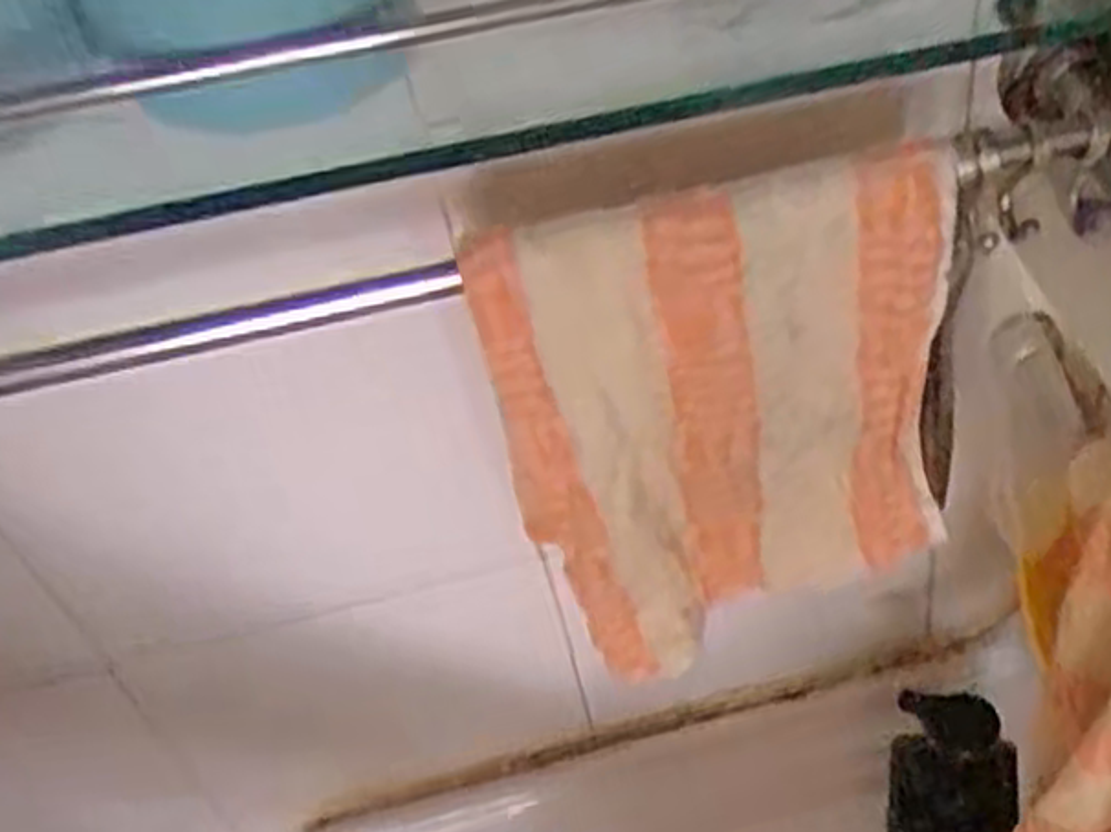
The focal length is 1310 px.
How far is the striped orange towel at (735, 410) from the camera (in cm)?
47.9
